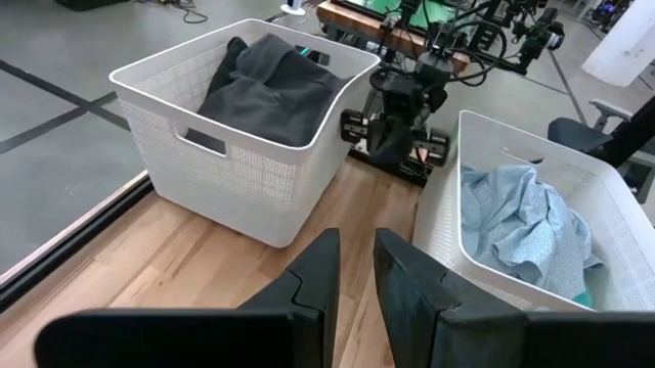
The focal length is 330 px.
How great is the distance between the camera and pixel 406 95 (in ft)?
1.640

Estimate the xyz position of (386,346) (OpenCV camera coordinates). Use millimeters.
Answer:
(84, 236, 489)

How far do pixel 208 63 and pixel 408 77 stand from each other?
1.134ft

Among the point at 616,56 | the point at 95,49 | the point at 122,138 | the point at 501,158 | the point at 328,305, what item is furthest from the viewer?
the point at 616,56

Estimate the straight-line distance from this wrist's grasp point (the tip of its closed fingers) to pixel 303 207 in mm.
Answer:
395

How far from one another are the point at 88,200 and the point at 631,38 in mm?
5706

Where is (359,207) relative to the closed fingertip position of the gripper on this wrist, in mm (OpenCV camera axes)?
(52, 23, 574)

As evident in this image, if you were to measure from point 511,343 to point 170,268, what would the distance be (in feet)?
1.745

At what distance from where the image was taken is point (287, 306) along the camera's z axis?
59 mm

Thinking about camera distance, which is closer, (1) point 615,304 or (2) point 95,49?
(1) point 615,304

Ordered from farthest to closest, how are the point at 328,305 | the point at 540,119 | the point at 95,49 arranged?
the point at 540,119
the point at 95,49
the point at 328,305

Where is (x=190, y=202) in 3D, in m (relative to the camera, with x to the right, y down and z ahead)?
(-0.226, 0.026, 0.539)

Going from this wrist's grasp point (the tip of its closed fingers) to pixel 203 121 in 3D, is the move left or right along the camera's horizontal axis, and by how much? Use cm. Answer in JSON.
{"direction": "left", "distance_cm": 16.4}

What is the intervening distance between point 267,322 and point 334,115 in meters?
0.473

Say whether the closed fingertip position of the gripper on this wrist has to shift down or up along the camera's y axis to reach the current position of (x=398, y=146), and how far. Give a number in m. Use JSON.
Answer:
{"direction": "up", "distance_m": 0.081}

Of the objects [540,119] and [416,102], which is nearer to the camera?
[416,102]

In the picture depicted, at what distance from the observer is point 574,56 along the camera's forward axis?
4898mm

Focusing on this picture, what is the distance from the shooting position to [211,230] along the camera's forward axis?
1.827ft

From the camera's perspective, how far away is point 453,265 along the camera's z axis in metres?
0.376

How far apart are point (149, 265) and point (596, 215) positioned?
0.748m

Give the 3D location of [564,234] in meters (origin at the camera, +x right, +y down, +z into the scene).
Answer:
(0.354, 0.072, 0.494)

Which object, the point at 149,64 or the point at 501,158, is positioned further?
the point at 501,158

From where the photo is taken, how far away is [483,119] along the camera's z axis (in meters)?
0.624

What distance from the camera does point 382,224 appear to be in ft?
2.184

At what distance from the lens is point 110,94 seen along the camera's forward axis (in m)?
2.137

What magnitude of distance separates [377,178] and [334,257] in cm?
69.2

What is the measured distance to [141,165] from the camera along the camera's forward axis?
1.781 meters
